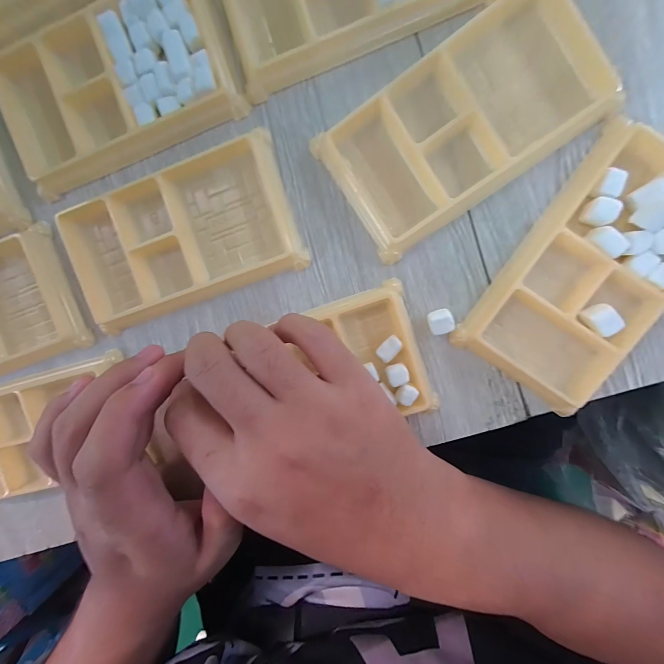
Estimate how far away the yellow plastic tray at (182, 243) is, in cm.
17.3
